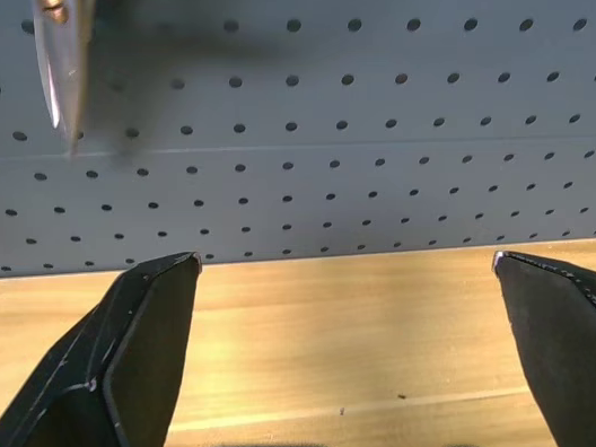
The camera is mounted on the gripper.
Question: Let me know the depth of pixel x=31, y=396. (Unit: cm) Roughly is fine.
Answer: 6 centimeters

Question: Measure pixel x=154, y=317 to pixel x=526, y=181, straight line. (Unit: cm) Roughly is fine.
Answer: 24 centimeters

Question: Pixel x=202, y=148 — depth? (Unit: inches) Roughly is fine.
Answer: 8 inches

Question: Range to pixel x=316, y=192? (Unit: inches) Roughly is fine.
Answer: 9 inches

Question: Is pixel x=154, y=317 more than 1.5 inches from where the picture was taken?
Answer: Yes

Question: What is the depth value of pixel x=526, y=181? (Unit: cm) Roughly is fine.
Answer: 25 centimeters

